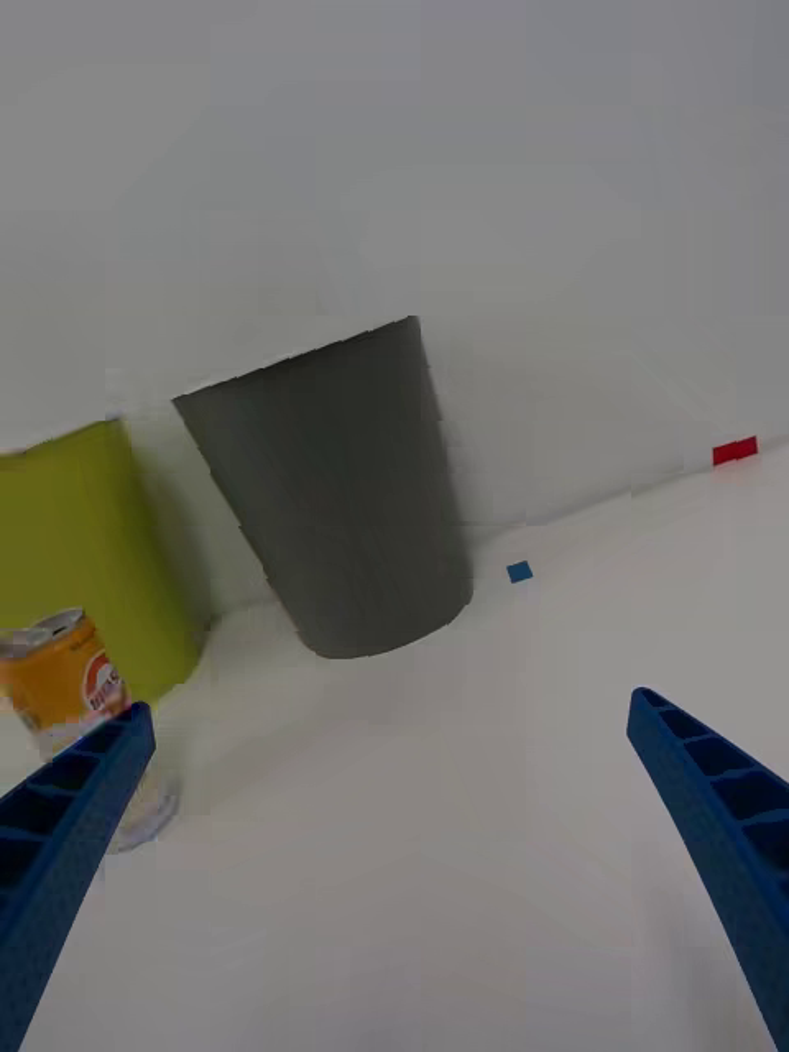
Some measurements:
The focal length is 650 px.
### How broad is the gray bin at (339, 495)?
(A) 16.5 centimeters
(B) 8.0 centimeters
A

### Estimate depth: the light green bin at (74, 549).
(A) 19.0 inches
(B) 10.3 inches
A

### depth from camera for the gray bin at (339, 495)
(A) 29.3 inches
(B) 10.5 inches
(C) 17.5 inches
C

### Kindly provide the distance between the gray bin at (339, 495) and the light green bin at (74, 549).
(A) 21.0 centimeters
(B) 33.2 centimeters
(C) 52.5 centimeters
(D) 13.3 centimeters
A

